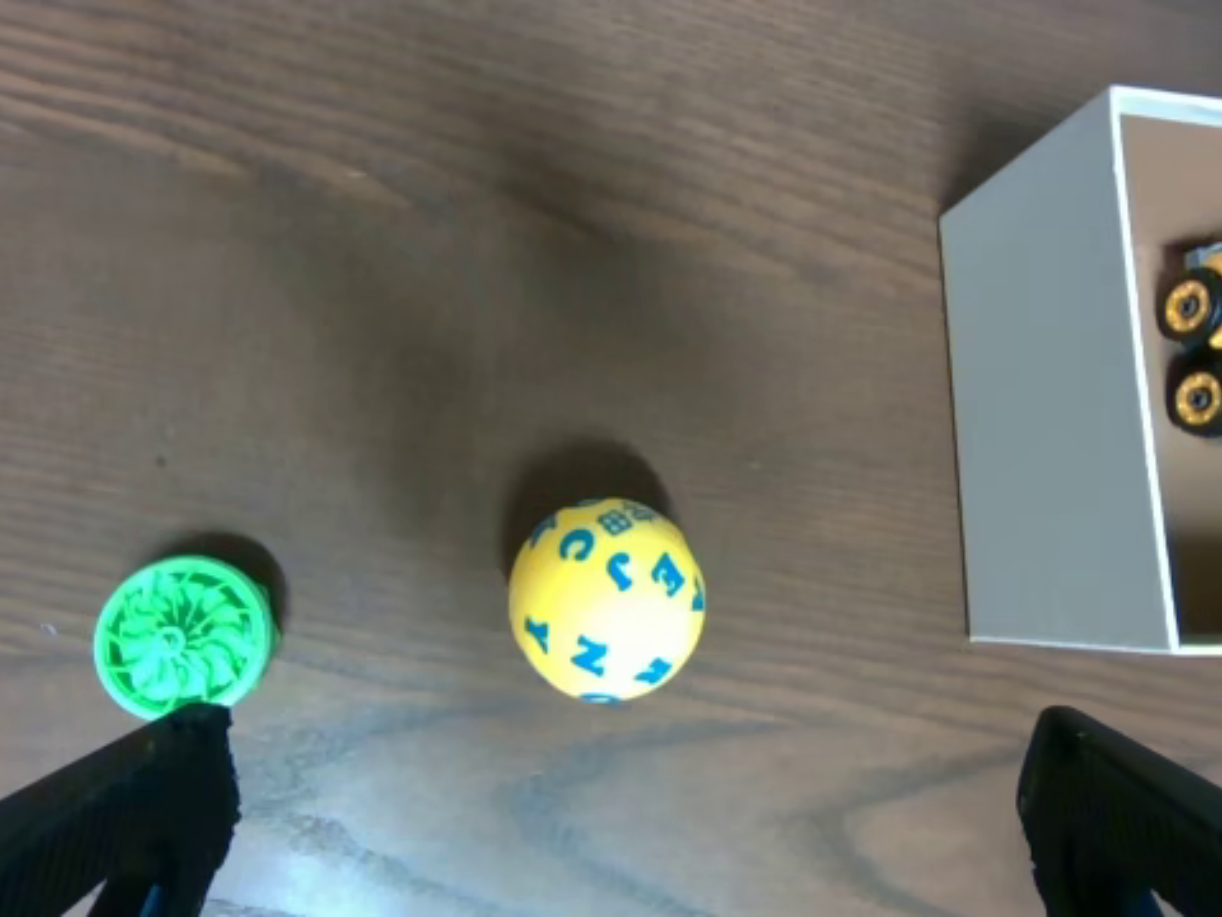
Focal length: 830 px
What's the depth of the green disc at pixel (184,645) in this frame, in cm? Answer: Roughly 25.5 centimeters from the viewpoint.
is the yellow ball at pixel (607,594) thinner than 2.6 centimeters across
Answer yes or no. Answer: No.
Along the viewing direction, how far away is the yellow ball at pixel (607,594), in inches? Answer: 9.8 inches.
